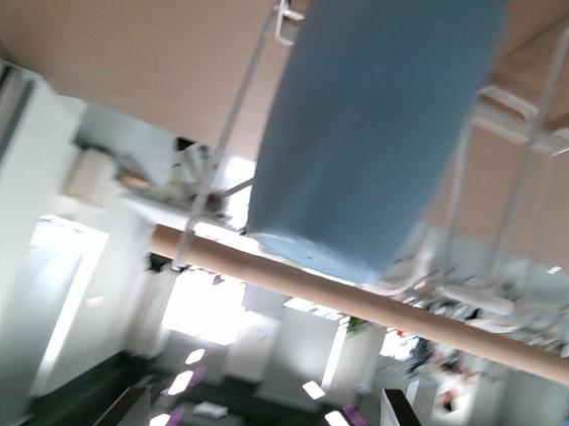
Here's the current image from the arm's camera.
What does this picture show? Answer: A tilted view of a blue cup-like object among white wire bars and a long tan rail, with a blurry bright room behind.
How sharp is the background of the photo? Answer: Blurry, with bright overexposed patches
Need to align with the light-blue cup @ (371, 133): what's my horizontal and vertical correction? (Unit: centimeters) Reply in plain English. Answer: The end effector points straight at the light-blue cup @ (371, 133) after shifting 3.5 cm to the right and 10.1 cm up.
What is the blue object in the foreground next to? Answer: White wire rack bars
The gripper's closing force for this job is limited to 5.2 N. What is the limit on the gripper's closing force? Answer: The closing force is limited to 5.2 N.
